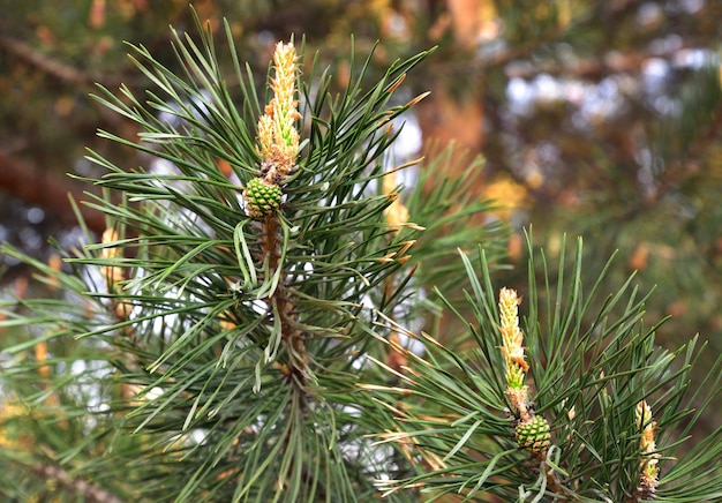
- the immature green cone seen at (534, 435)_width: 11mm.
